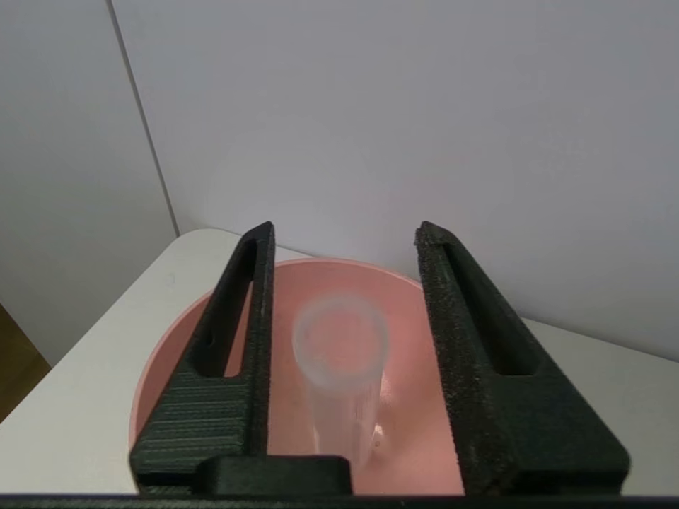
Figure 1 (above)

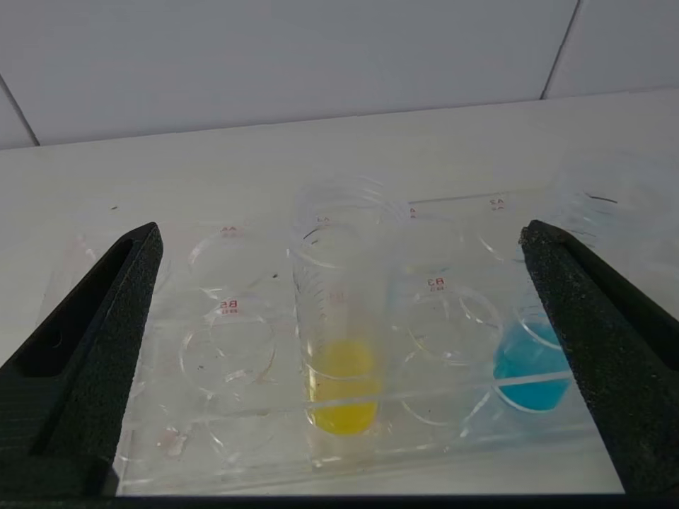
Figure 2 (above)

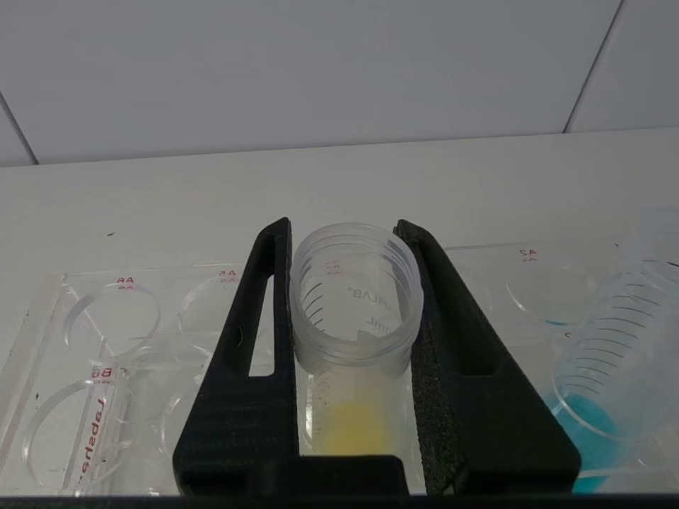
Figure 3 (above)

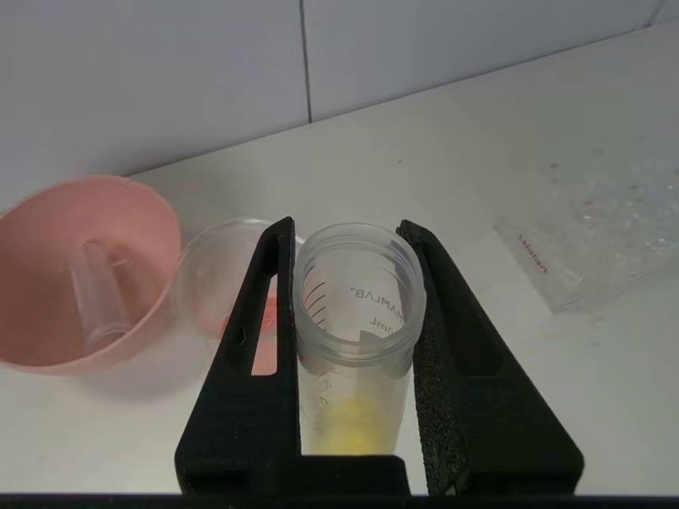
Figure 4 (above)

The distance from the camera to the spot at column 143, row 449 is 30.9 cm.
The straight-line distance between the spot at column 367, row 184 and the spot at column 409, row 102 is 11.5 cm.
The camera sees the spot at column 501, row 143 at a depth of 44.3 cm.
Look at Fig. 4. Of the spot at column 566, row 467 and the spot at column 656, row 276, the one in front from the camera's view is the spot at column 566, row 467.
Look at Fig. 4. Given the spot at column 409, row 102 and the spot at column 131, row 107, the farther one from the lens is the spot at column 409, row 102.
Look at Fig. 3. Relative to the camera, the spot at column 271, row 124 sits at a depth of 32.4 cm.
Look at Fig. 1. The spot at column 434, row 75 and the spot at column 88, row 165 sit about 28.5 cm from each other.
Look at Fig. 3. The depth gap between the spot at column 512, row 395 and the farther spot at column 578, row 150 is 27.2 cm.
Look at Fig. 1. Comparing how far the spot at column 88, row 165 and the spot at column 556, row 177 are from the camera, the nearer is the spot at column 556, row 177.
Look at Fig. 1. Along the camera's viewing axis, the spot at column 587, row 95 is 20.9 cm out.
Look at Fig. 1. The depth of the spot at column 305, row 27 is 22.8 cm.
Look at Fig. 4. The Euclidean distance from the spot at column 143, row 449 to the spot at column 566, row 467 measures 31.6 cm.
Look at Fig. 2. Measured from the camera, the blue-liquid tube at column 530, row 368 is 17.3 cm away.
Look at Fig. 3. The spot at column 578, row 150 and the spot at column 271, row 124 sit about 22.7 cm from each other.
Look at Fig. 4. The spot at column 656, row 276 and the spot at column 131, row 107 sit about 44.5 cm from each other.
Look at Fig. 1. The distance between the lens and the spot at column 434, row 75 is 22.5 cm.
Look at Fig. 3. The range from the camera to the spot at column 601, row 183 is 32.1 cm.
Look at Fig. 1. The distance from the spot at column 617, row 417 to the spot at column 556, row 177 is 13.9 cm.
